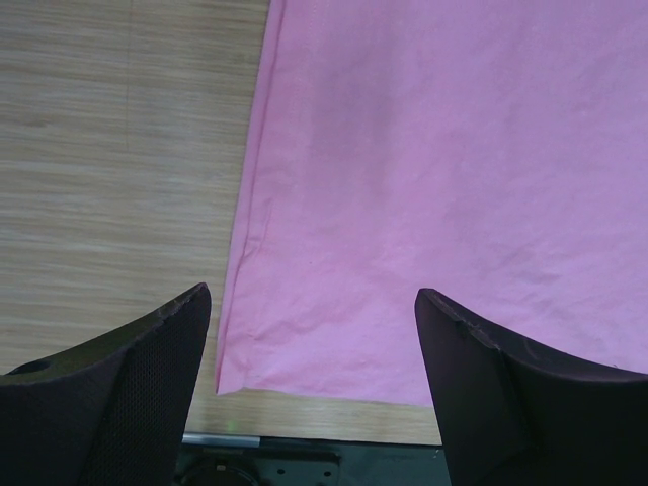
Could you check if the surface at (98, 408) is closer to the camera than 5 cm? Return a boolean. false
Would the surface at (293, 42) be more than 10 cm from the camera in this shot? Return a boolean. true
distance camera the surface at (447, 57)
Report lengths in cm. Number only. 22.1
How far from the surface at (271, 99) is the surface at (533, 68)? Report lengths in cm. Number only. 15.0
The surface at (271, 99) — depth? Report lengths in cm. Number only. 22.9
